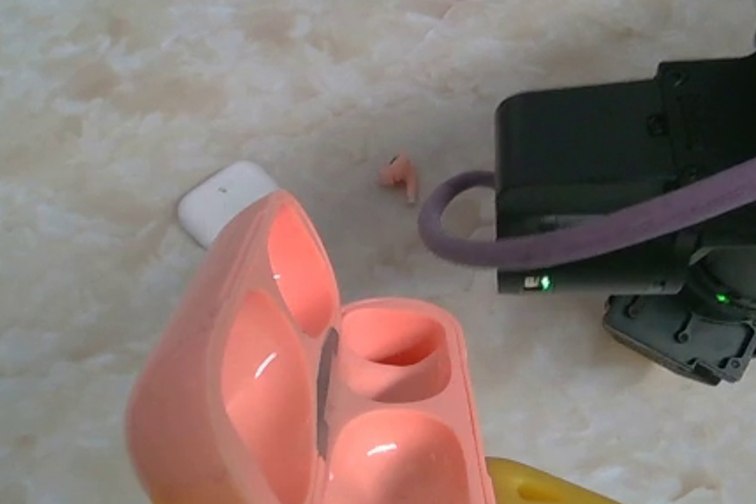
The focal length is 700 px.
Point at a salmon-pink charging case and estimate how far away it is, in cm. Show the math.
Pixel: (300, 418)
Edges: (169, 323), (495, 503)
Apparent span = sqrt((495 - 169)^2 + (503 - 323)^2) = 372 px
Physical span: about 3.9 cm
Depth = focal length * physical span / apparent span = 700 * 3.9 / 372 = 7.3 cm
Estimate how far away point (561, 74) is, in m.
0.497
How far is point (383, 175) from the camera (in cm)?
44.0
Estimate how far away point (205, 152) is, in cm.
45.4
